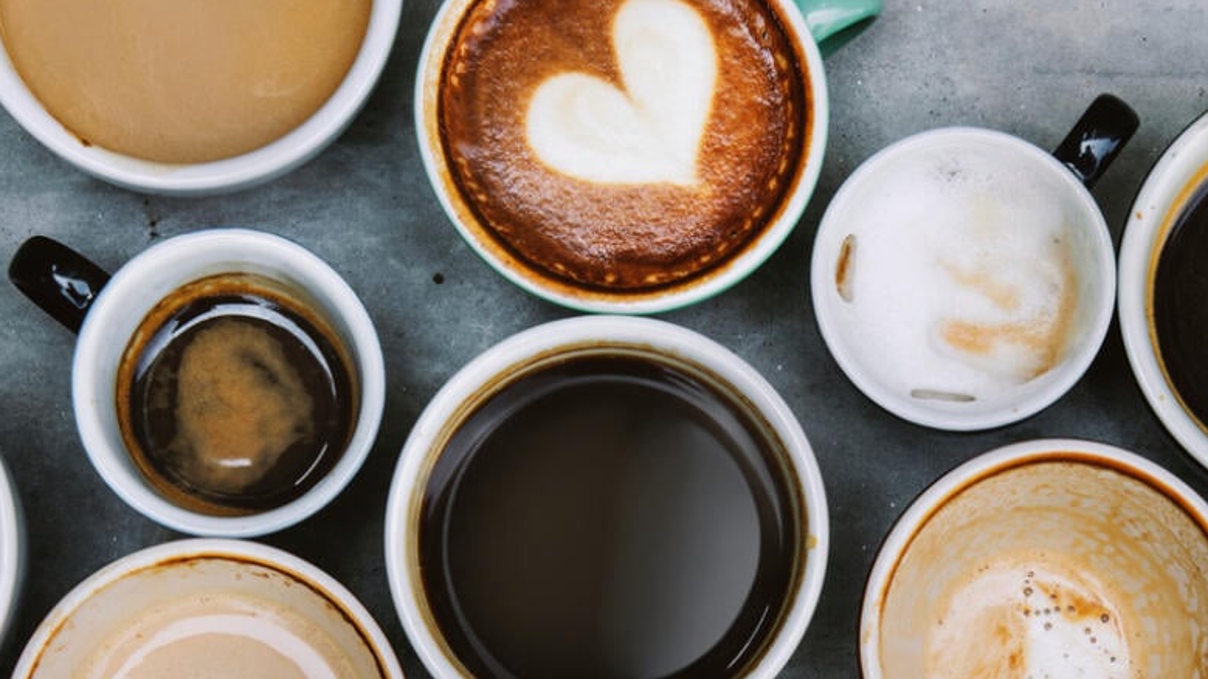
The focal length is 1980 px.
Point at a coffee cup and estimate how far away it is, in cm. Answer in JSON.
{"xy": [605, 537], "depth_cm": 41.8}
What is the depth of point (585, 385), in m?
0.422
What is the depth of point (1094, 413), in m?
0.442
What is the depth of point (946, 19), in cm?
44.3
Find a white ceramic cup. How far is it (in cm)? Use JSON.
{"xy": [469, 400], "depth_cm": 40.2}
